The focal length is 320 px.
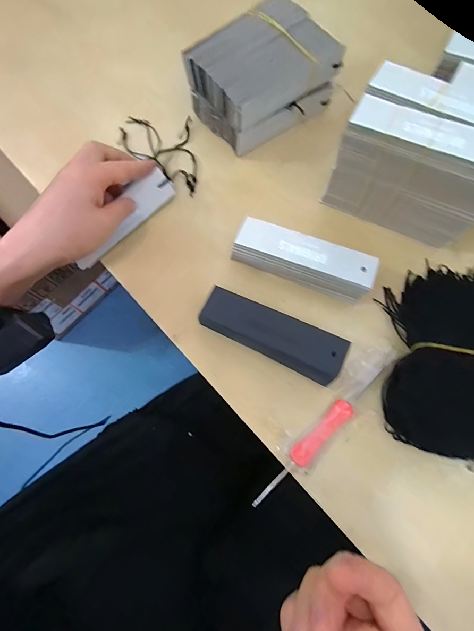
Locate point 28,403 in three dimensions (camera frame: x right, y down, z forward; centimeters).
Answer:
(-66.2, 28.0, 101.0)

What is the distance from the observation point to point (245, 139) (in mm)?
352

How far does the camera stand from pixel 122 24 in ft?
1.426

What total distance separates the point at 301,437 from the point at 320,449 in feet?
0.058

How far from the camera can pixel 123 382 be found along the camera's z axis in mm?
1091

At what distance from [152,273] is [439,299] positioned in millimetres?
274

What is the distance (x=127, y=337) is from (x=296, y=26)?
957mm

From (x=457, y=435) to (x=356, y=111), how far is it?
0.836ft

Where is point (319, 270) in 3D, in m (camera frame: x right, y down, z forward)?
(0.073, -0.041, 0.292)

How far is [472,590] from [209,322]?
27.6 cm

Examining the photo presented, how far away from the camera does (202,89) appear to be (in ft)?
1.120

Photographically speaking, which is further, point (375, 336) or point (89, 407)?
point (89, 407)

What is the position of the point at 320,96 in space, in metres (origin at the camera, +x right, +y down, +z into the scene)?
(0.093, -0.247, 0.365)

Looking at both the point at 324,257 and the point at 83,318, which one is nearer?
the point at 324,257

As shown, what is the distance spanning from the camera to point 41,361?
3.373 ft

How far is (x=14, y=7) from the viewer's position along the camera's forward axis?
0.418 metres

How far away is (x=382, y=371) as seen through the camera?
28.7 cm

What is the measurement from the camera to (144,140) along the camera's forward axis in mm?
379

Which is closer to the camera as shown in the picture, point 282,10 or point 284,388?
point 284,388

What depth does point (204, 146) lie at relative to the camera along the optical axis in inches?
14.88

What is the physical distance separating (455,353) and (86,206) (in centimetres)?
31.8

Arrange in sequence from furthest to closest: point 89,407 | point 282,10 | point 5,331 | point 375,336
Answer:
point 89,407 > point 282,10 > point 375,336 > point 5,331

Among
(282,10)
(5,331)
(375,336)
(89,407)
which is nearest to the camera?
(5,331)
